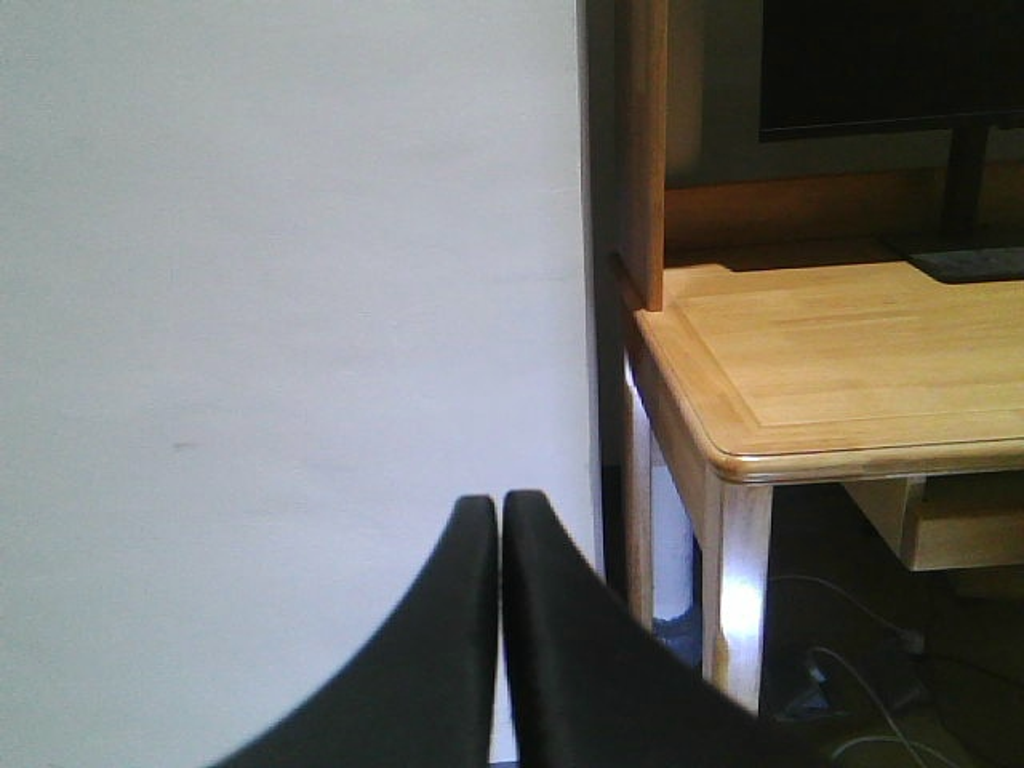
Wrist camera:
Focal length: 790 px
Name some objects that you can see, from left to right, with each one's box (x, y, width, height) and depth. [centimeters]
- white panel: [0, 0, 594, 768]; 80.4 cm
- black computer monitor: [760, 0, 264, 282]; 79.1 cm
- white cable: [770, 574, 153, 80]; 131.8 cm

